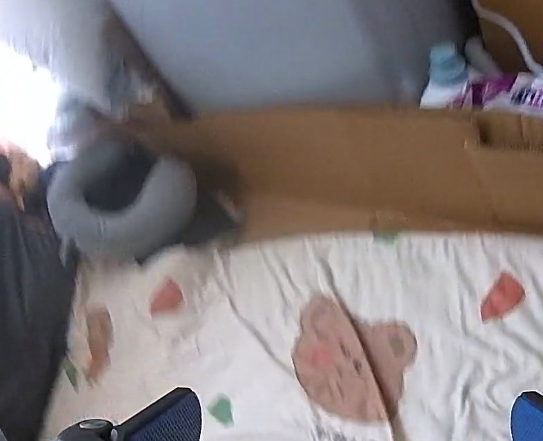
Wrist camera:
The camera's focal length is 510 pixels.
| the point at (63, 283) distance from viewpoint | 40 inches. |
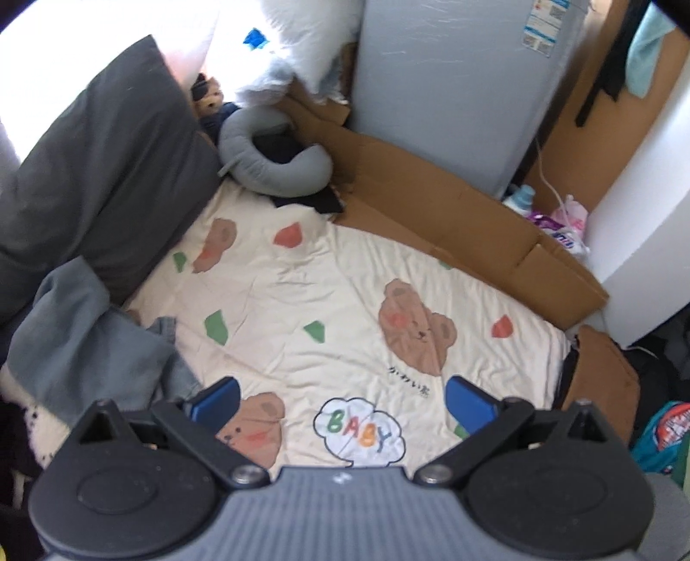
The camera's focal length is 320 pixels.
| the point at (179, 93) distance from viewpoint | 22 inches. |
